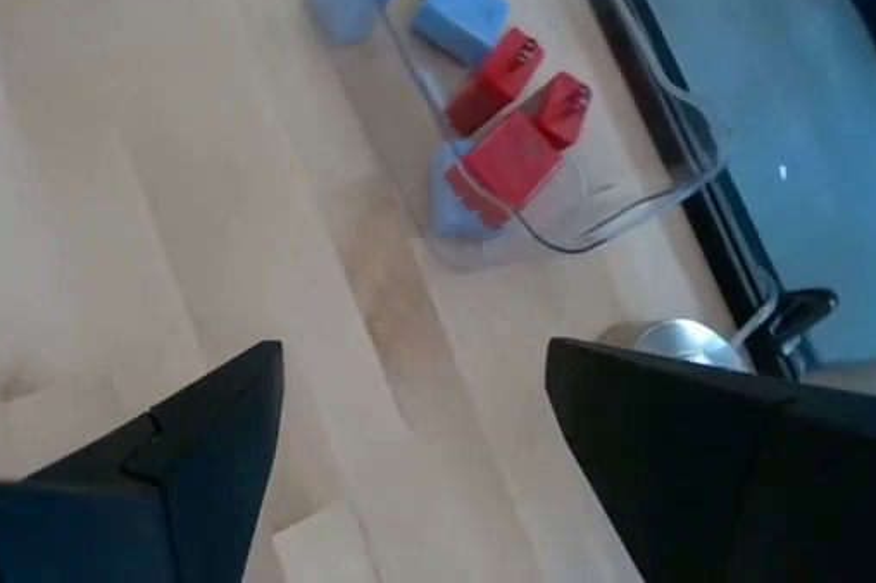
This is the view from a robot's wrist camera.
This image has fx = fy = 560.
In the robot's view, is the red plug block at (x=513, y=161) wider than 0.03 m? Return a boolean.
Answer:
true
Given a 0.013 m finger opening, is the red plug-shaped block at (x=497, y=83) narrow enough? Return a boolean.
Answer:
false
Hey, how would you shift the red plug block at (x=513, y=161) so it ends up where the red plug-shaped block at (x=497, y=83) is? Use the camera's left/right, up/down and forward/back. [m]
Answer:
left by 0.006 m, up by 0.049 m and forward by 0.012 m
